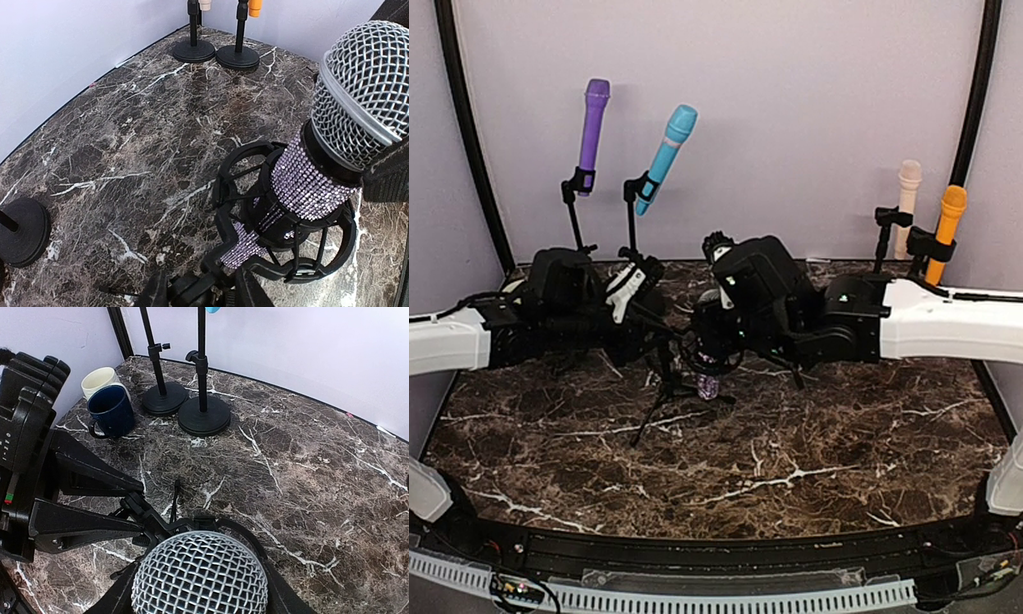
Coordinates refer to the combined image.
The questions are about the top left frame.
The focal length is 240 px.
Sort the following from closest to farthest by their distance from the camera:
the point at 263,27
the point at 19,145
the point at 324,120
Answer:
1. the point at 324,120
2. the point at 19,145
3. the point at 263,27

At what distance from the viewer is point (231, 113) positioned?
42.8 cm

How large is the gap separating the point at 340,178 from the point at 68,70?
21.47 inches

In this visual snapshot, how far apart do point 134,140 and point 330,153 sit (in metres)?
0.354

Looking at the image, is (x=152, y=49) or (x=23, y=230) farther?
(x=152, y=49)

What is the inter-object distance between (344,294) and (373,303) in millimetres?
54

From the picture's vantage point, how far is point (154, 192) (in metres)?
0.328

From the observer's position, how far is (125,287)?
0.244 metres

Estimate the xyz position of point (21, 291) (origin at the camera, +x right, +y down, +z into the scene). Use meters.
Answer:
(-0.256, 0.194, 0.219)

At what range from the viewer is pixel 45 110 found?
0.437 metres

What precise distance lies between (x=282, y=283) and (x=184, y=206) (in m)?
0.166

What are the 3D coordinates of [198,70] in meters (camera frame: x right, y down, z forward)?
(-0.013, -0.191, 0.517)

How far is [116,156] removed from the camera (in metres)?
0.365

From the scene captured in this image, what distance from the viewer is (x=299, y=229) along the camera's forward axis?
0.101 metres

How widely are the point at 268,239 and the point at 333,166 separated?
58 millimetres

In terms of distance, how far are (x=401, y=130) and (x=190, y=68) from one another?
519 mm

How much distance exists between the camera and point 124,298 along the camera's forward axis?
234mm

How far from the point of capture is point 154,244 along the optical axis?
0.920 ft

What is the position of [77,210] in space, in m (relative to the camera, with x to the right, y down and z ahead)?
(-0.186, 0.084, 0.304)

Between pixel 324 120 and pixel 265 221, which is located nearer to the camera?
pixel 324 120

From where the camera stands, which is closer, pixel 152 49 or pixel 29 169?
pixel 29 169

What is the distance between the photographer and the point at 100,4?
425mm

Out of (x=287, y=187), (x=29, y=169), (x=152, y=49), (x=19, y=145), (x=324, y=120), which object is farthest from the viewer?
(x=152, y=49)
